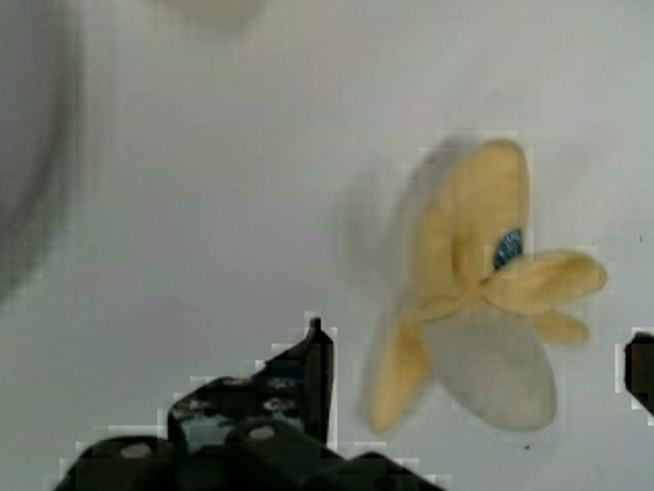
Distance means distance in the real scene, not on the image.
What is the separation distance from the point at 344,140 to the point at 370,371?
0.326 ft

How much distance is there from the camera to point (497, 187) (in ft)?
0.822

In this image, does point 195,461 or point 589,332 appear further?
point 589,332

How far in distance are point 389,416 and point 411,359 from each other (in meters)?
0.025

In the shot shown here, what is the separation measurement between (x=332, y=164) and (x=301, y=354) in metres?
0.143

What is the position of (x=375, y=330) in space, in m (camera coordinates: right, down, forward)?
(0.020, 0.036, 0.266)

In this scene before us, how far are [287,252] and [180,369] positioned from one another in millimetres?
66

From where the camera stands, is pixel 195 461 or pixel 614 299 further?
pixel 614 299

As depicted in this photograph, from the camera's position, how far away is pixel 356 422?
26.4 cm

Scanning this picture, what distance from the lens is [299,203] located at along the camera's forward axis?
273 millimetres

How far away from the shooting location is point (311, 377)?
13.0 cm

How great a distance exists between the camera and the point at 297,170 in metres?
0.274

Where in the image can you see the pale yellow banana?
(485,307)

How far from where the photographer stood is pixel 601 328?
0.844 feet

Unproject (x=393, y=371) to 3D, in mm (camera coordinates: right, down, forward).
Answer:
(28, 53, 264)

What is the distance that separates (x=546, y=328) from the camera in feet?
0.847

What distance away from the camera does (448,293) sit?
0.253 meters

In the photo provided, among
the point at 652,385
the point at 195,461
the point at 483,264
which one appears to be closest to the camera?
the point at 195,461
